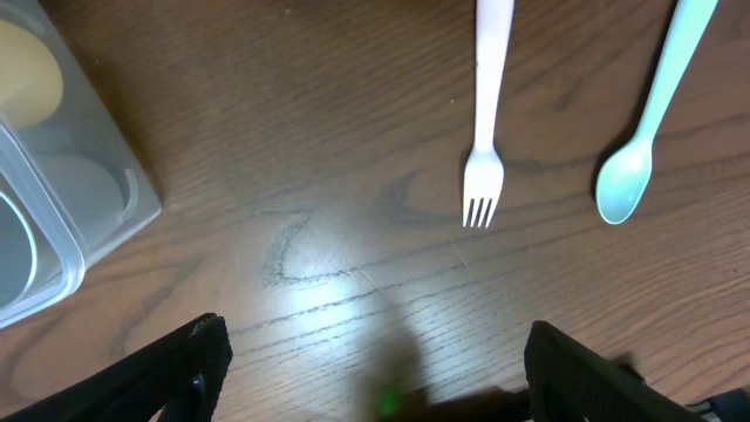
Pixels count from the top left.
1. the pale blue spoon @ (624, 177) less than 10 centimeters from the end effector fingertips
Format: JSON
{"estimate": false}
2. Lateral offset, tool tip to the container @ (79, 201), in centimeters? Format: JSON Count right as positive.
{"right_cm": -14.5}
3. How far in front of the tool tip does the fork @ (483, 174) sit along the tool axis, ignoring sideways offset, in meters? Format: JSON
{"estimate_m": 0.161}
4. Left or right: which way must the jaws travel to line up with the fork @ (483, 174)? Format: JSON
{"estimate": "right"}
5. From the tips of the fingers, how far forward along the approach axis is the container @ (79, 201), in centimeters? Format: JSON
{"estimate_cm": 9.8}
